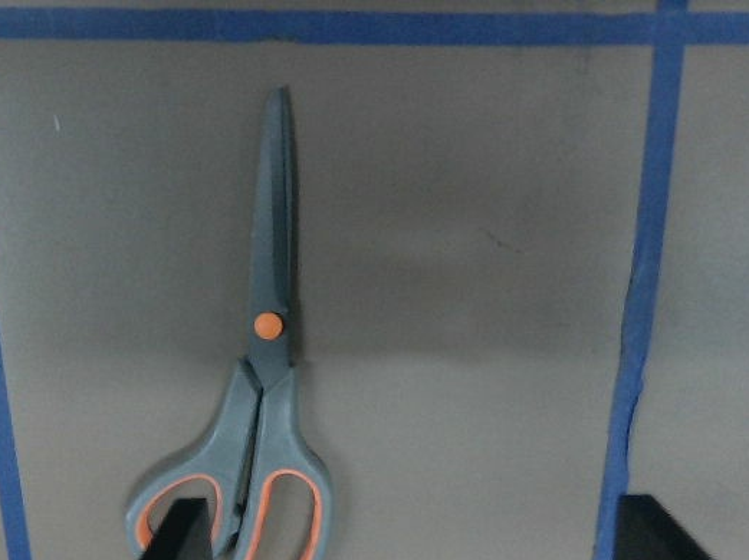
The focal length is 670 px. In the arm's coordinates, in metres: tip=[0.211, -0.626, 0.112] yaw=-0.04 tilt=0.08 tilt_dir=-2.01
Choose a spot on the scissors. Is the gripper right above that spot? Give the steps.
Scissors: at (255, 424)
Going straight down, the gripper lands at: (407, 379)
Error right in the image ≈ -0.055 m
Error up in the image ≈ -0.014 m
Image right, in the arm's axes = (cos(yaw), sin(yaw)) = (cos(-0.04), sin(-0.04)) = (0.999, -0.040)
Image up, in the arm's axes = (-sin(yaw), cos(yaw)) = (0.040, 0.999)
Move = error right × image right + error up × image up = -0.055 × (0.999, -0.040) + (-0.014) × (0.040, 0.999) = (-0.056, -0.012) m
Goal = tip + move = (0.211, -0.626) + (-0.056, -0.012) = (0.155, -0.638) m
Distance to move = √((-0.056)² + (-0.012)²) = 0.057 m
Lined up (within 0.02 m)? 0.057 ≥ 0.02, so no
